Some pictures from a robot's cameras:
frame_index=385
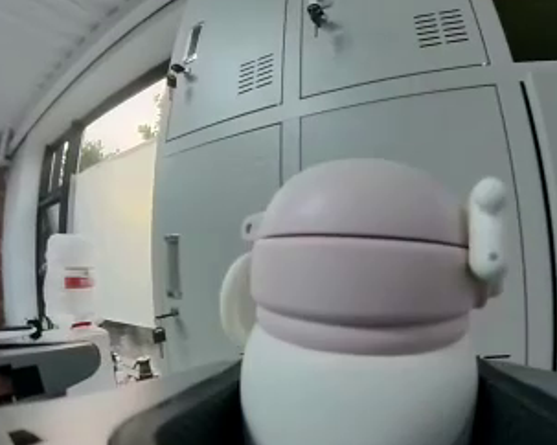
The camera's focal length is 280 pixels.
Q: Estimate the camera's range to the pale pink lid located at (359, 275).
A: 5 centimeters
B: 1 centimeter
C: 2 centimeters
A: A
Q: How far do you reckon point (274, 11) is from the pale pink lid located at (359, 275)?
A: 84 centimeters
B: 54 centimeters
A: B
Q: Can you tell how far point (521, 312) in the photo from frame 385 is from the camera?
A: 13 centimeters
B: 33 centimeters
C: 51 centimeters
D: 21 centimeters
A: D
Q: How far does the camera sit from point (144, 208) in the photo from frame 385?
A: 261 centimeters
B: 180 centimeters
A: B
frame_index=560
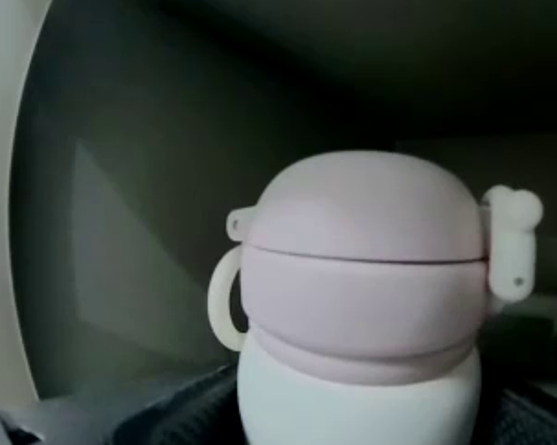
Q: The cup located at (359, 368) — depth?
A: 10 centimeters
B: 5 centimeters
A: B
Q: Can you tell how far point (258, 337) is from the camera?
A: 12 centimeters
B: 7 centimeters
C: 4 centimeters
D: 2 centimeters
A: B
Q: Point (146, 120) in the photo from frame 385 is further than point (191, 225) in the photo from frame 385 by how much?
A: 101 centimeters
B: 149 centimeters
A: B
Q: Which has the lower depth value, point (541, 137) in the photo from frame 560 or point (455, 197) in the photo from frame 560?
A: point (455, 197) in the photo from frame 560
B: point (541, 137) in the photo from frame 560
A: A
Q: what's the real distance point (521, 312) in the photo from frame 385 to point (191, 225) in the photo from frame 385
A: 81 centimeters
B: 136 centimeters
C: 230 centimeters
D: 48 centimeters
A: D
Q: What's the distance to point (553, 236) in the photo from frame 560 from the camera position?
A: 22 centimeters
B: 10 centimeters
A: A
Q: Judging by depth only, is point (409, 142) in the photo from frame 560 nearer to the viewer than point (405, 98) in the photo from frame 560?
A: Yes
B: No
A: B
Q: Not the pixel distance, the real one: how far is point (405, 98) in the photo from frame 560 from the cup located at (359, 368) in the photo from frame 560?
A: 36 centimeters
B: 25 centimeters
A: B
